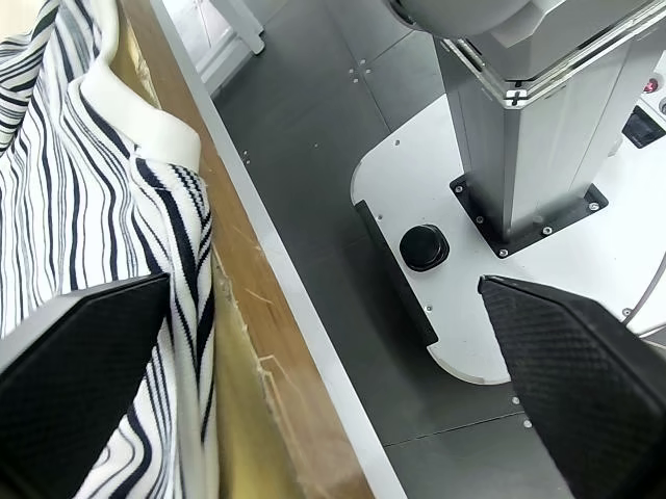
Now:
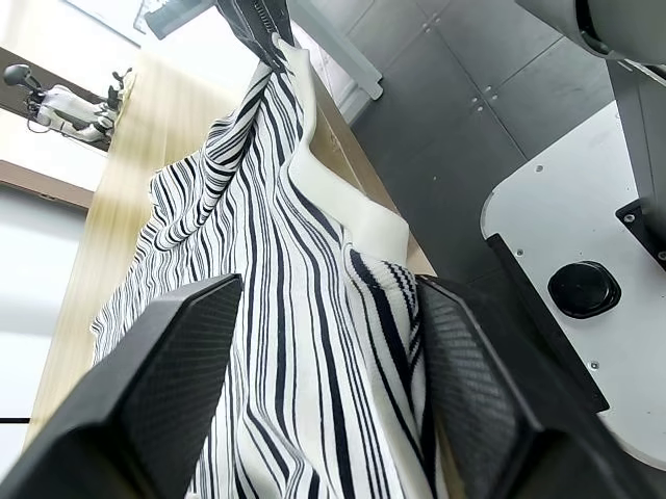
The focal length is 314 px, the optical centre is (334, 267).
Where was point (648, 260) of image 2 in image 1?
[469, 223]
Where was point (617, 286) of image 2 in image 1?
[447, 244]
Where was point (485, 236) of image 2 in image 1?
[354, 202]
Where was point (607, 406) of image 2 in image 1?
[436, 339]
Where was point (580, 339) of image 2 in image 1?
[419, 288]
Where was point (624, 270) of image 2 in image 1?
[452, 232]
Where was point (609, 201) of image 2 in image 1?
[446, 174]
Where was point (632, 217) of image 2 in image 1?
[460, 189]
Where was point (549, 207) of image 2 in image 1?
[403, 177]
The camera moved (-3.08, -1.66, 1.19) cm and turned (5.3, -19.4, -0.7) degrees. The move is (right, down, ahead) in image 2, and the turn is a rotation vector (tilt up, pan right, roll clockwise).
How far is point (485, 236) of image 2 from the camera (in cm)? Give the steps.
Same point in image 1: (354, 202)
Lens distortion: small
Without the rotation = (354, 202) rotated by (-5.3, 19.4, 0.7) degrees = (467, 229)
Parallax in x = 467 - 485 = -18 px
Pixels from centre = 467 - 334 = 133 px
Depth = (focal length · move right - pixels from centre · move ahead) / parallax = (314 · (-3.08) - 133 · 1.19) / (-18) = (-967.12 - 158.27) / (-18) = -1125.39 / (-18) = 62.5 cm
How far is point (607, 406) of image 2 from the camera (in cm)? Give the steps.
Same point in image 1: (436, 339)
Lens distortion: small
Without the rotation = (436, 339) rotated by (-5.3, 19.4, 0.7) degrees = (578, 391)
Parallax in x = 578 - 607 = -29 px
Pixels from centre = 578 - 334 = 244 px
Depth = (focal length · move right - pixels from centre · move ahead) / parallax = (314 · (-3.08) - 244 · 1.19) / (-29) = (-967.12 - 290.36) / (-29) = -1257.48 / (-29) = 43.4 cm
